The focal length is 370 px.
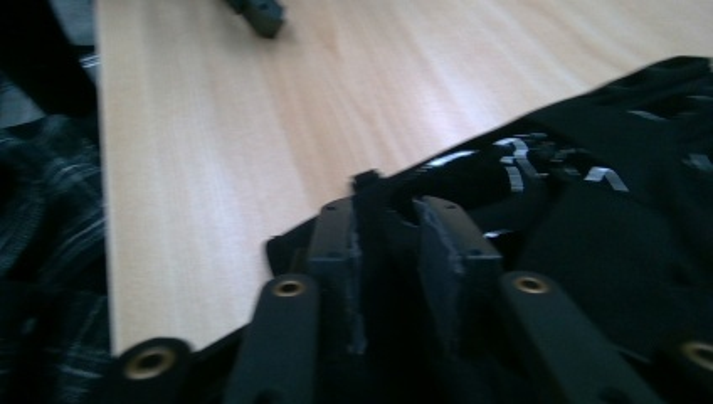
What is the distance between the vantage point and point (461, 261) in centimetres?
7.0

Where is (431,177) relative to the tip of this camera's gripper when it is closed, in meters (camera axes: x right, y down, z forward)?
(0.018, -0.017, 0.015)

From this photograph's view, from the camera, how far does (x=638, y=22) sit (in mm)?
176

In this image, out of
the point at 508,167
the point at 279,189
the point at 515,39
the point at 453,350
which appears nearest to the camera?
the point at 453,350

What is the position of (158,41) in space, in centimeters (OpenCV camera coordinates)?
(-10.9, -9.0, 20.1)

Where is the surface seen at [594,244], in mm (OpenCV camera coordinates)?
(64, 11, 97)

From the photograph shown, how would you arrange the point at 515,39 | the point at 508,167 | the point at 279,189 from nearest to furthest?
the point at 508,167
the point at 279,189
the point at 515,39

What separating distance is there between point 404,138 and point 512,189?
55mm

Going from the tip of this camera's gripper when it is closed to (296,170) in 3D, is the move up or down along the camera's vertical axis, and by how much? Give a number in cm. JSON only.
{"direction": "up", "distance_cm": 2.2}

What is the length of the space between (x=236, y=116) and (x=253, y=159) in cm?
2.7

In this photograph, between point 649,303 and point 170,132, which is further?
point 170,132

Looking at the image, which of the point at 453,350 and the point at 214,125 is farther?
the point at 214,125

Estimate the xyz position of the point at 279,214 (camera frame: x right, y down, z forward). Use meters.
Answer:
(-0.030, 0.005, 0.146)

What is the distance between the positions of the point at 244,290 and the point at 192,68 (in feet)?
0.408

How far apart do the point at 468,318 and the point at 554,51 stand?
15.6 centimetres

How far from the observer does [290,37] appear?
193 mm

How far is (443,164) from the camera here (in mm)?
132

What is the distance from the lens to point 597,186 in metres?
0.107

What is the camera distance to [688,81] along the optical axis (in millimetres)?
143

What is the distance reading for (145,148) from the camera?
16.7 cm

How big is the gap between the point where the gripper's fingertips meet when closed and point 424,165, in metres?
0.037

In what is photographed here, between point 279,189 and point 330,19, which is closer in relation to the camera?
point 279,189

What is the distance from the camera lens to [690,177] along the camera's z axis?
0.109m

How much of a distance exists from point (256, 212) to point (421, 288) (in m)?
0.078

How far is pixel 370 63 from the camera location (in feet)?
0.590

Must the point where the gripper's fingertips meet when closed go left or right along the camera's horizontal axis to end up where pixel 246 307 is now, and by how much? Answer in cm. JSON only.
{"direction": "left", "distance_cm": 4.8}

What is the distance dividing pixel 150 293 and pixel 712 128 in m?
0.206
